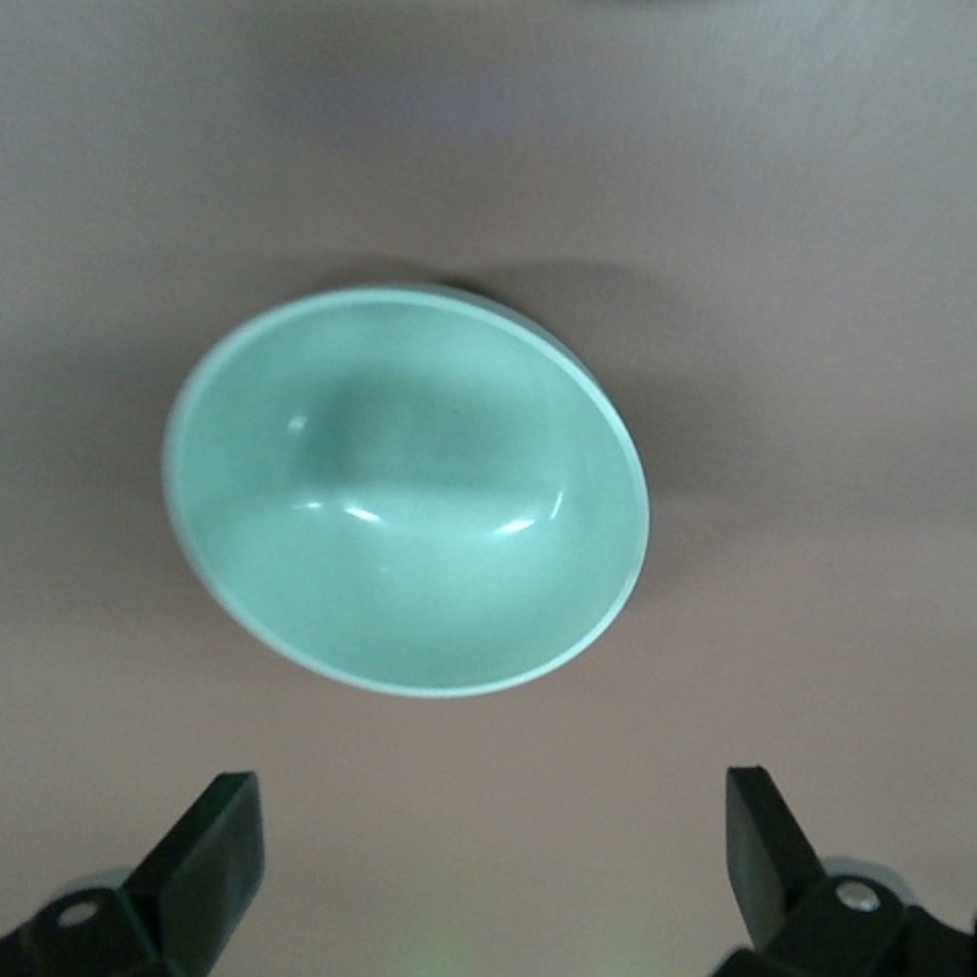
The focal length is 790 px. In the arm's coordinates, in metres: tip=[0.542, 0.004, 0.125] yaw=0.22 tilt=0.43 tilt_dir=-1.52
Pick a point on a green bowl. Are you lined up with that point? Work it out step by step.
Green bowl: pixel (406, 487)
Spot straight below the gripper: (541, 475)
Gap right in the image ~ -0.049 m
Gap up in the image ~ -0.009 m
Image right, in the arm's axes = (cos(yaw), sin(yaw)) = (cos(0.22), sin(0.22)) = (0.976, 0.218)
Image up, in the arm's axes = (-sin(yaw), cos(yaw)) = (-0.218, 0.976)
Move = gap right * image right + gap up * image up = -0.049 * (0.976, 0.218) + (-0.009) * (-0.218, 0.976) = (-0.046, -0.019) m
New position = tip + move = (0.542, 0.004) + (-0.046, -0.019) = (0.496, -0.015) m
Length of the move = sqrt((-0.046)**2 + (-0.019)**2) = 0.050 m
Lined up (within 0.02 m)? 0.050 >= 0.02, so no
